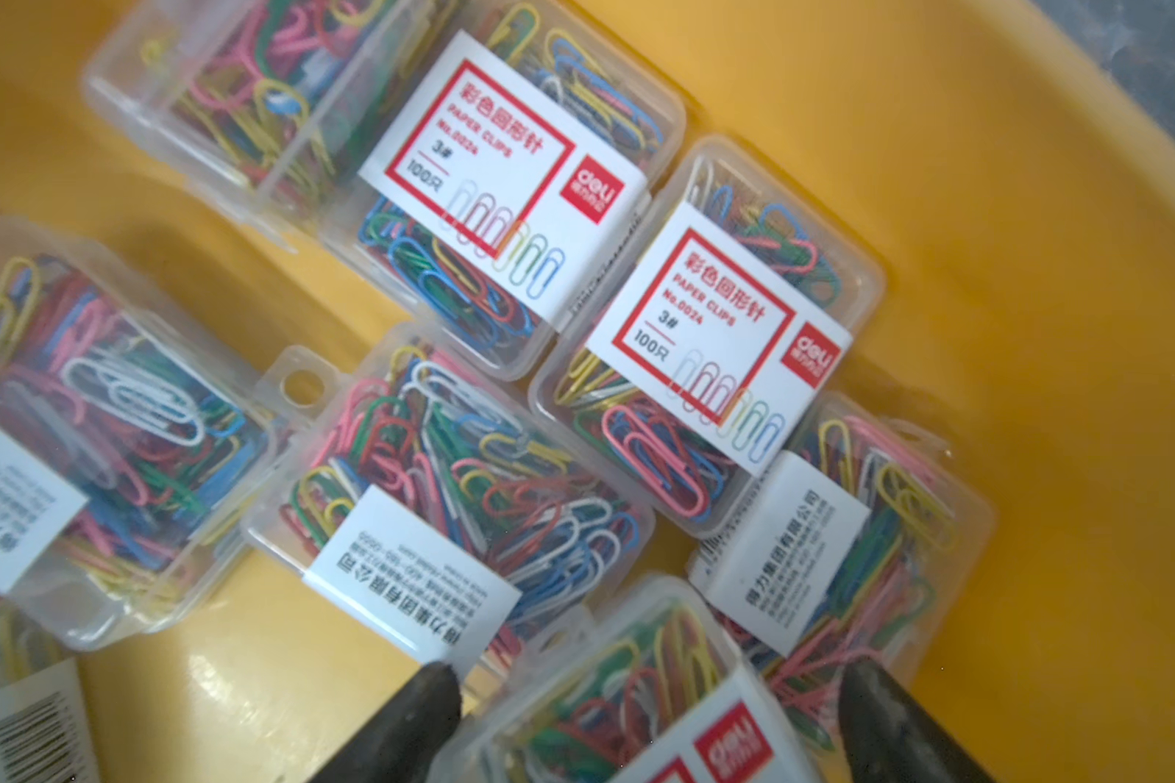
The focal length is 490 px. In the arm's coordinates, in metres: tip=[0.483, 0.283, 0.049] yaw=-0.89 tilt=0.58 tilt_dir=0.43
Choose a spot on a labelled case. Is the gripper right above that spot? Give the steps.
Labelled case: at (112, 413)
Spot straight below the gripper: (652, 683)
Offset right in the picture ≈ -0.104 m
Offset up in the picture ≈ 0.048 m
Picture right, in the arm's axes = (cos(yaw), sin(yaw)) = (cos(-0.89), sin(-0.89)) = (0.629, -0.777)
Picture up, in the arm's axes = (-sin(yaw), cos(yaw)) = (0.777, 0.629)
Move = offset right × picture right + offset up × picture up = -0.104 × (0.629, -0.777) + 0.048 × (0.777, 0.629) = (-0.028, 0.111) m
Target = tip + move = (0.483, 0.283) + (-0.028, 0.111) = (0.455, 0.394) m
Length of the move = √((-0.028)² + 0.111²) = 0.114 m
Lined up (within 0.02 m)? 0.114 ≥ 0.02, so no
